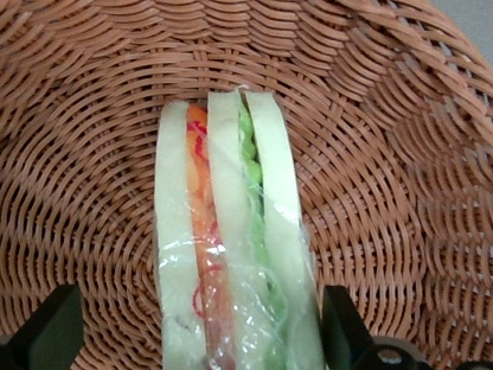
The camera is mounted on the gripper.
Which horizontal and vertical shift centers the end effector on the reddish-brown wicker basket at x=34, y=97? In m, please.
Answer:
left: 0.080 m, up: 0.068 m
in gripper-cam coordinates, is the sandwich at x=230, y=216 an up move or a down move?
Answer:
up
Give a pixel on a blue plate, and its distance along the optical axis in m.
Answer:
not in view
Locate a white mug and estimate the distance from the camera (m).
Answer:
no white mug in view
